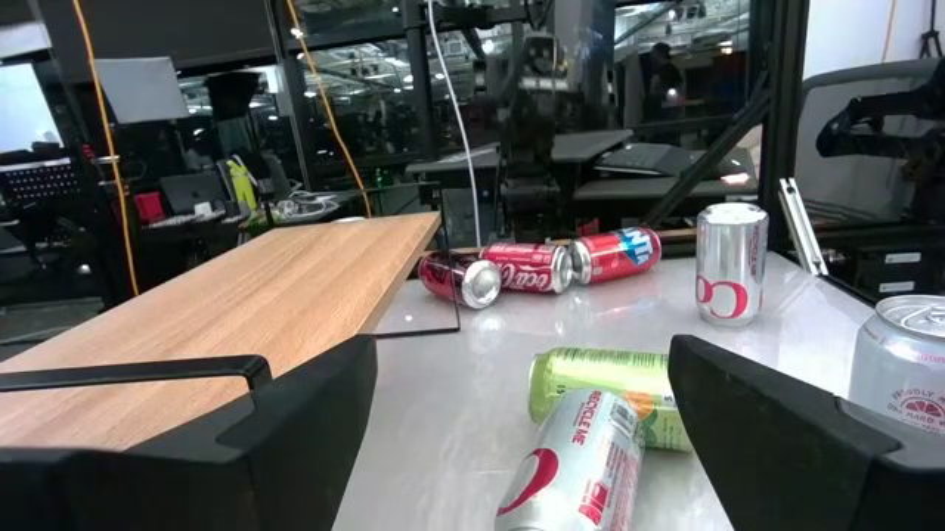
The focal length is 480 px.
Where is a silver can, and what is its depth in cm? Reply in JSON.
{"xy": [897, 378], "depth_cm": 23.6}
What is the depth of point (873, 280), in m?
0.724
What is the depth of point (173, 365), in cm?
15.1
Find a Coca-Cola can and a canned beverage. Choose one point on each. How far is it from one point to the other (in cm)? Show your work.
Coca-Cola can: at (533, 264), depth: about 63.9 cm
Canned beverage: at (733, 221), depth: about 47.4 cm
Difference in the image plane: about 18.4 cm
Depth difference = 63.9 - 47.4 = 16.5 cm
Total distance = sqrt(difference in the image plane^2 + depth difference^2) = sqrt(18.4^2 + 16.5^2) = 24.7 cm
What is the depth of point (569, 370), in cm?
35.0
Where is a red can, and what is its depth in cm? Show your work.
Pixel: (612, 255)
Edges: (612, 232), (621, 277)
Span in pixels = sqrt((621 - 612)^2 + (277 - 232)^2) = 46 px
Physical span: about 6.4 cm
Depth = focal length * physical span / span in pixels = 480 * 6.4 / 46 = 66.8 cm
